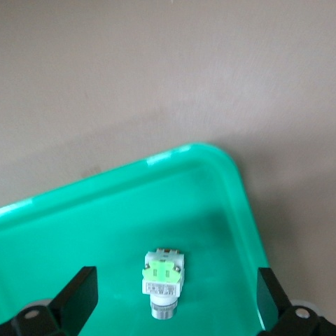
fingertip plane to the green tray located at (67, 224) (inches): 4.9
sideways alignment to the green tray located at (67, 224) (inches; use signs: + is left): 5.0
